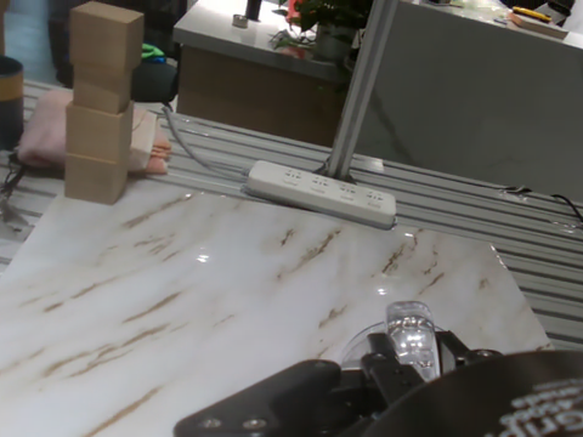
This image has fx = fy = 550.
### Do you think the white power strip at column 321, row 192 or the spot at pixel column 238, row 74 is closer to the camera?
the white power strip at column 321, row 192

### Next: the pink cloth at column 35, row 131 or the spot at pixel column 232, row 22, which is closer to the camera?
the pink cloth at column 35, row 131

### What's the length of the vector from the spot at pixel column 244, row 26 to the white power strip at column 321, row 192 (cm)? Roughly is fine. Don't use digits.
one hundred seventy-three centimetres

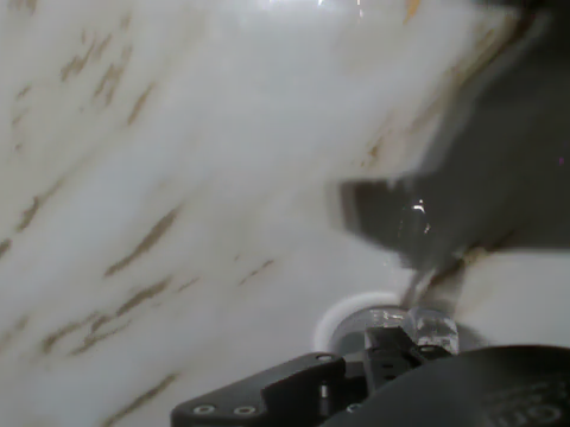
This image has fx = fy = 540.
### What's the length of the vector from the spot at pixel column 296, row 170 to the spot at pixel column 196, row 37 (cm)? Roughly is fine. Don't use digits.
eight centimetres

